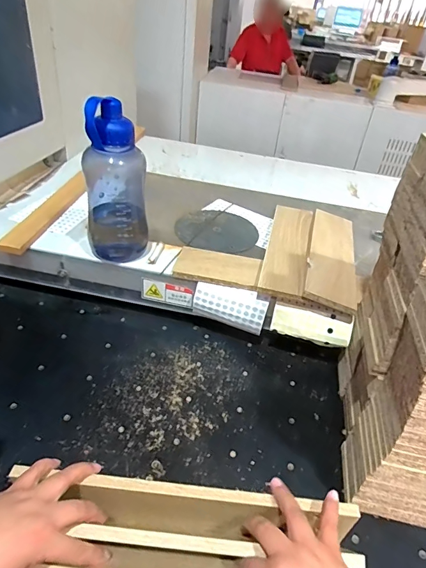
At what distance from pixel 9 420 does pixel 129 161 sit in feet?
1.454

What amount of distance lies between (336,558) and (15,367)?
1.790 ft

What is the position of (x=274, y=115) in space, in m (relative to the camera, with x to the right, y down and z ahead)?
(0.363, -0.996, 2.280)

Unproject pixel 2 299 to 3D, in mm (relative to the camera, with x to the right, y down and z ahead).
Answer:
(-421, 31, 784)

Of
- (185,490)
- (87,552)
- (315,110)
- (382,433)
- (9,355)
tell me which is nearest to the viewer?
(87,552)

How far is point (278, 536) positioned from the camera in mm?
367

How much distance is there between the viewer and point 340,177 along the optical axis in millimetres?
1136

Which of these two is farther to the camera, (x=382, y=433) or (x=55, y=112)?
(x=55, y=112)

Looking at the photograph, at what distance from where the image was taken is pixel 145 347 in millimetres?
704

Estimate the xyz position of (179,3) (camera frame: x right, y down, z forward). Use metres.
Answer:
(-0.167, -1.400, 1.945)

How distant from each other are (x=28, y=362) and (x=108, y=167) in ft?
1.160

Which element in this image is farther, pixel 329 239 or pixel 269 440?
pixel 329 239

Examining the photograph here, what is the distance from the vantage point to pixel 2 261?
0.774 m

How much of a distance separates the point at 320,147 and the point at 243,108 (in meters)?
0.520

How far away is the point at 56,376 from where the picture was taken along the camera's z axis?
635mm

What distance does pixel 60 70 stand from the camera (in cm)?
100.3

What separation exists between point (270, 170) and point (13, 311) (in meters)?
0.805

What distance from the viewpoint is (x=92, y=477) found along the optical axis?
42.1 cm

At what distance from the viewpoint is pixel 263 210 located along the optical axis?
0.975m

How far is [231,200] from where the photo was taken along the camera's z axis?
985mm

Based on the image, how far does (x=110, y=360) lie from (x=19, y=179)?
1.822 feet

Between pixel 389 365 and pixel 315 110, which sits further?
pixel 315 110

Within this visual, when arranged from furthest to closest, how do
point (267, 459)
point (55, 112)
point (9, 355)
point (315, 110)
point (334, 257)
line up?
point (315, 110)
point (55, 112)
point (334, 257)
point (9, 355)
point (267, 459)
